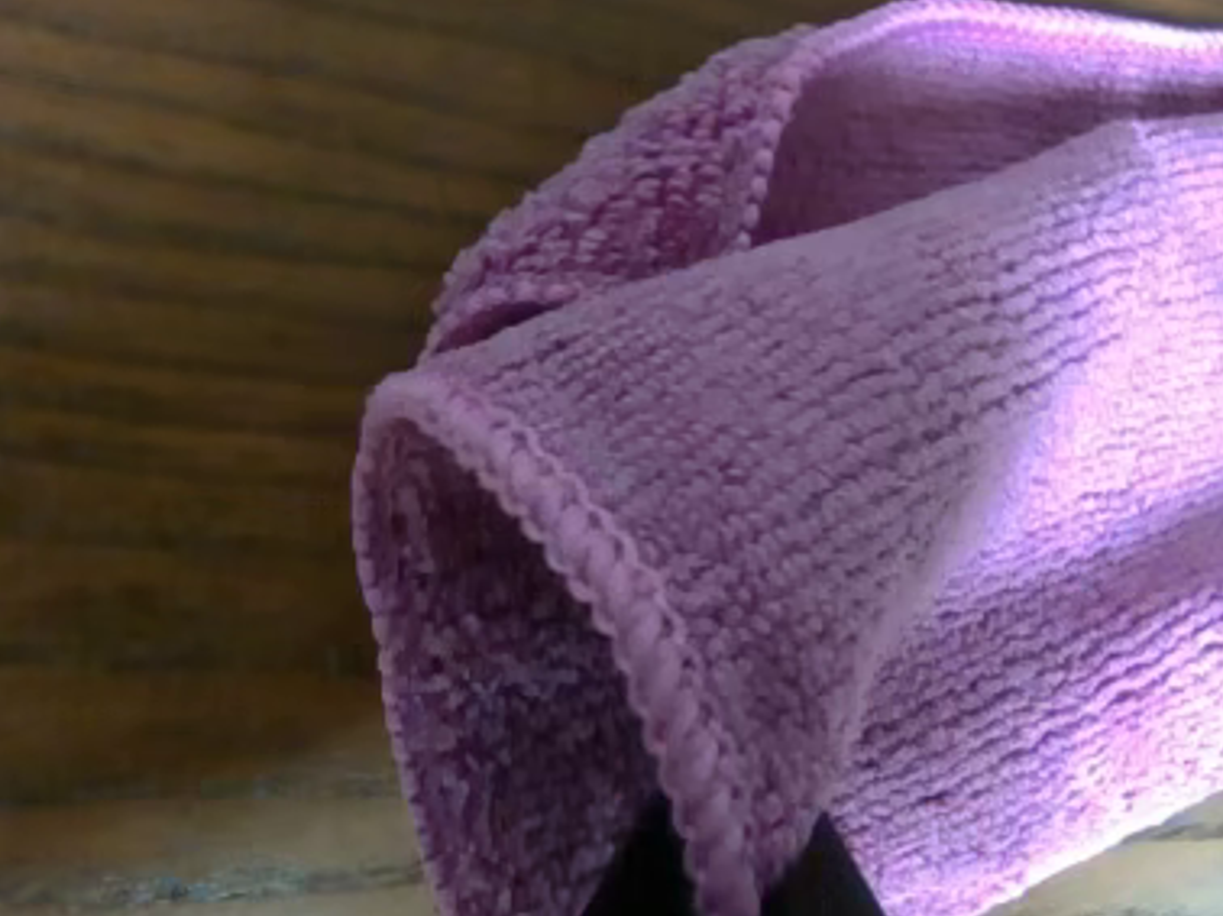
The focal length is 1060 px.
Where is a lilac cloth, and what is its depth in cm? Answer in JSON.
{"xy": [1075, 383], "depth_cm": 12.2}
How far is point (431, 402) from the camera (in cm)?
8.3
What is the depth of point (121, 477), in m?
0.095
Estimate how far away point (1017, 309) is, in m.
0.112
